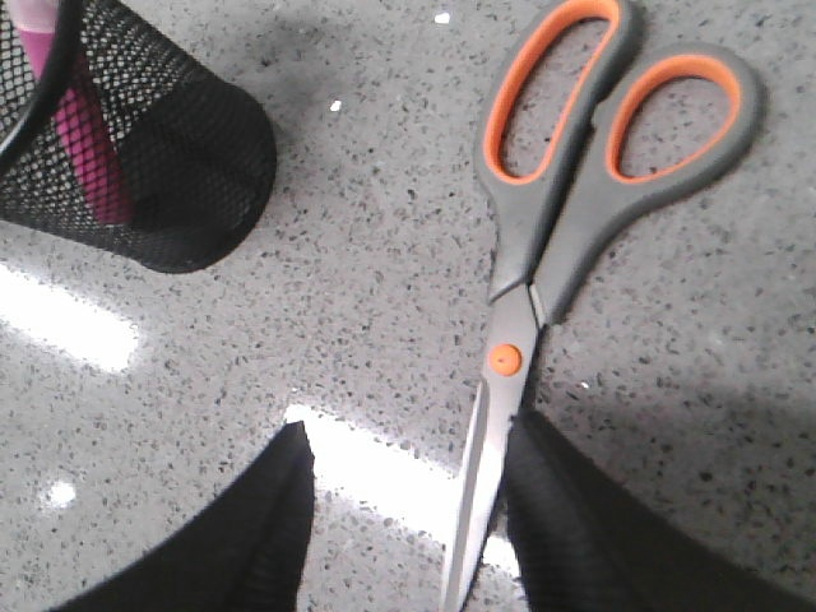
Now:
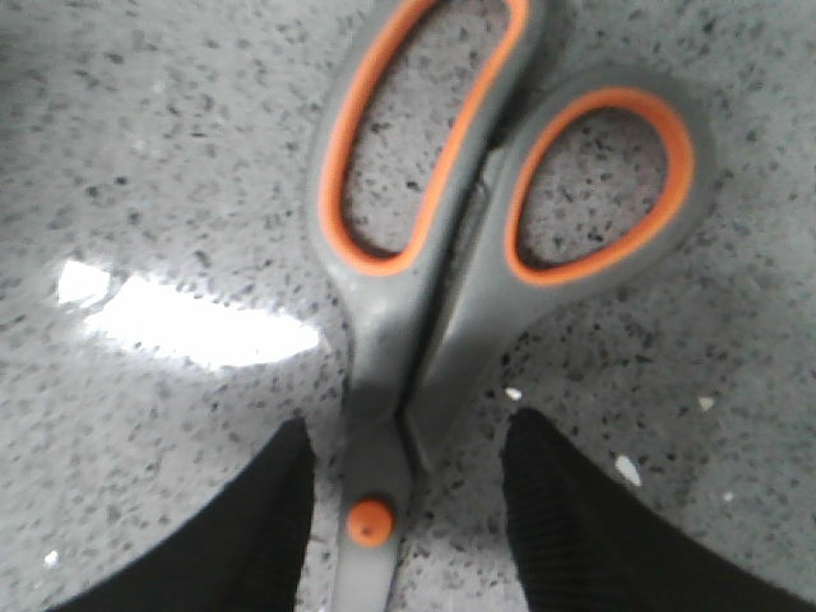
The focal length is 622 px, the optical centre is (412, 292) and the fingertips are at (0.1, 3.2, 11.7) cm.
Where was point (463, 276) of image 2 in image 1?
[577, 182]
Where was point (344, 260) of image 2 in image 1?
[498, 176]
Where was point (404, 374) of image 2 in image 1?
[533, 253]
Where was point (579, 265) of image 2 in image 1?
[662, 173]
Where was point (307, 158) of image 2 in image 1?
[480, 124]
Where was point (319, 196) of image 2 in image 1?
[484, 140]
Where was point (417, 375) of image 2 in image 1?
[542, 253]
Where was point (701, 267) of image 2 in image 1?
[767, 181]
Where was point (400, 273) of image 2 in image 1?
[534, 180]
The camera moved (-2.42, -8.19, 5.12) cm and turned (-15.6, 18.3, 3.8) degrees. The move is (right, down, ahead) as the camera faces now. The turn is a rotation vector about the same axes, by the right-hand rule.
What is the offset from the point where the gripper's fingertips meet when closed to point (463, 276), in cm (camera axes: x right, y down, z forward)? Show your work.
In image 1: (577, 182)
Lens distortion: small
With the camera's turn undone = (577, 182) rotated by (15.6, -18.3, -3.8) degrees = (365, -6)
Disparity in y = -6 - 276 = -282 px
Pixels from centre = -6 - 292 = -298 px
Depth = (focal length * move down - pixels from centre * move ahead) / disparity = (622 * (-8.19) - (-298) * 5.12) / (-282) = (-5094.18 - (-1525.76)) / (-282) = -3568.42 / (-282) = 12.7 cm
Right of the camera = (x - centre x) * depth / focal length = (463 - 412) * 12.7 / 622 = 1.0 cm
Down from the camera = (y - centre y) * depth / focal length = (276 - 292) * 12.7 / 622 = -0.3 cm
Offset = (right, down, depth) - fingertips = (1.0, -0.3, 12.7) - (0.1, 3.2, 11.7) = (0.9, -3.5, 1.0) cm
Between the fingers? no
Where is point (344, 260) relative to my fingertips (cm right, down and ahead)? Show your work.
In image 1: (498, 176)
Lens distortion: small
With the camera's turn undone = (498, 176) rotated by (15.6, -18.3, -3.8) degrees = (280, -16)
Disparity in y = -16 - 260 = -276 px
Pixels from centre = -16 - 292 = -308 px
Depth = (focal length * move down - pixels from centre * move ahead) / disparity = (622 * (-8.19) - (-308) * 5.12) / (-276) = (-5094.18 - (-1576.96)) / (-276) = -3517.22 / (-276) = 12.7 cm
Right of the camera = (x - centre x) * depth / focal length = (344 - 412) * 12.7 / 622 = -1.4 cm
Down from the camera = (y - centre y) * depth / focal length = (260 - 292) * 12.7 / 622 = -0.7 cm
Offset = (right, down, depth) - fingertips = (-1.4, -0.7, 12.7) - (0.1, 3.2, 11.7) = (-1.5, -3.9, 1.0) cm
Between the fingers? no
